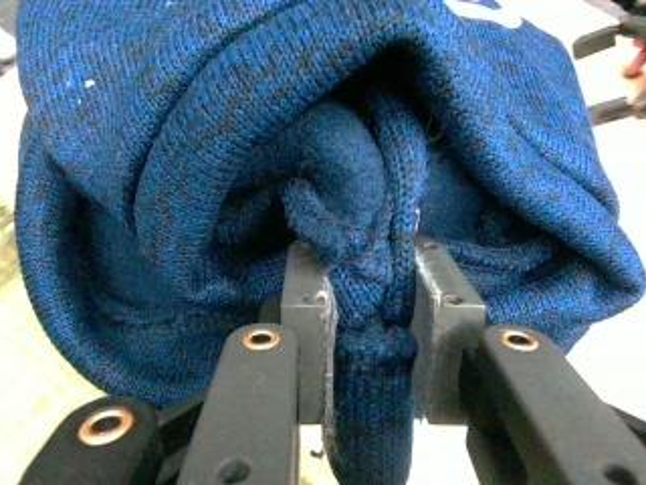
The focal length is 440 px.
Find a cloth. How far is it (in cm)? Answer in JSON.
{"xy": [245, 126], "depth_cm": 7.6}
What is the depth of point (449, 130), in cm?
8.6
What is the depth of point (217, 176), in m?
0.080
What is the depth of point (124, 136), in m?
0.081
